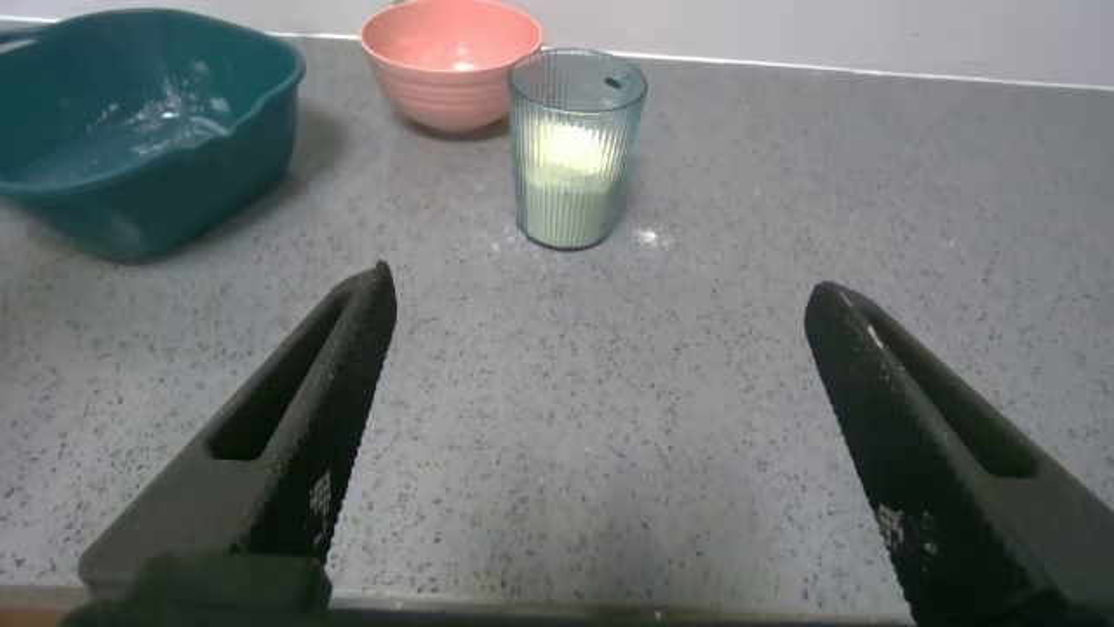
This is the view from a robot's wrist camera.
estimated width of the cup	74 millimetres
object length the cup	129 millimetres
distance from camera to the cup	329 millimetres
